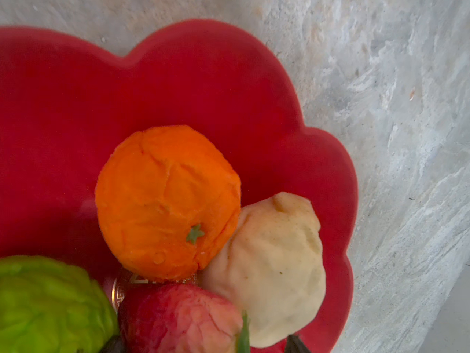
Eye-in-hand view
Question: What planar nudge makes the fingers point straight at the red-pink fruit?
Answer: 1.0 cm to the left, 1.2 cm up

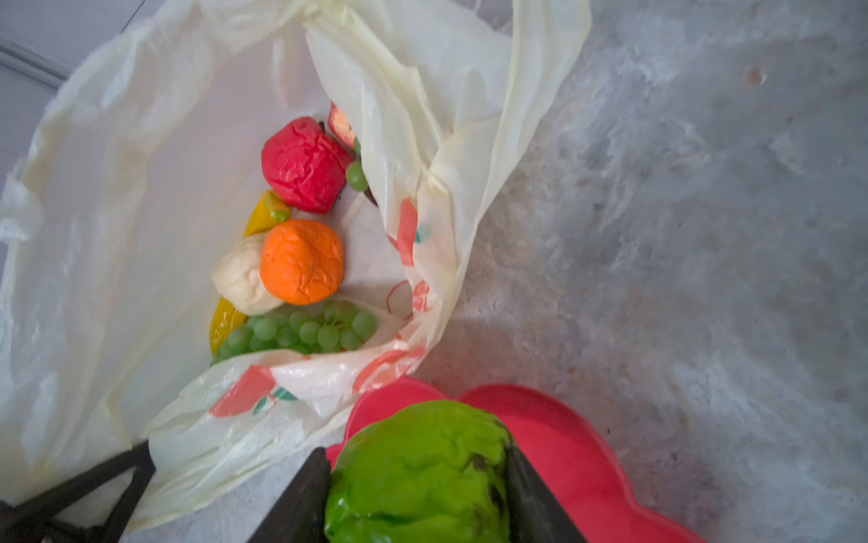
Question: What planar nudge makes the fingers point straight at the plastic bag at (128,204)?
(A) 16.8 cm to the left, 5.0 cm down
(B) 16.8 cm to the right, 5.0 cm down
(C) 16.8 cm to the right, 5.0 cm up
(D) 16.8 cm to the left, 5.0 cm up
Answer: D

